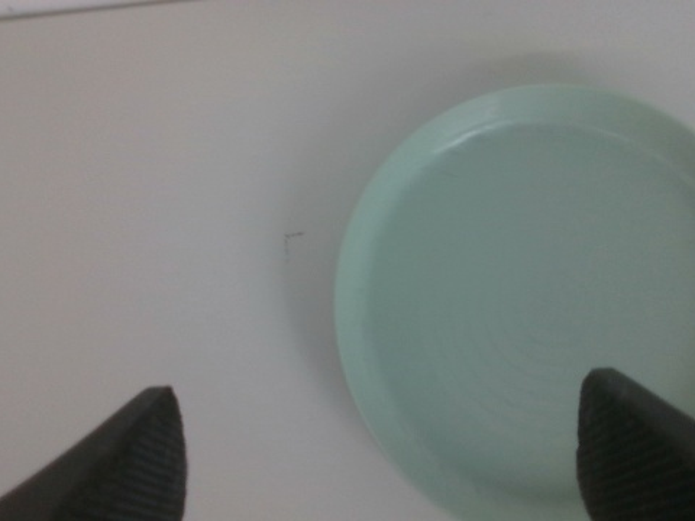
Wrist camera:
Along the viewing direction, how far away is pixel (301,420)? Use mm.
Its depth is about 279 millimetres.

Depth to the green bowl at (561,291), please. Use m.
I'd estimate 0.292 metres.

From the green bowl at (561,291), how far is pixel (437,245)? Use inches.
They're about 2.3 inches apart.

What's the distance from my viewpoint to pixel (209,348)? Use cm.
Approximately 28.6 centimetres.

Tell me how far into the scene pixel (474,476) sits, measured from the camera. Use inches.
Somewhere near 10.8 inches.

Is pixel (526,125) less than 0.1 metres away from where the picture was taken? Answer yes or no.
No

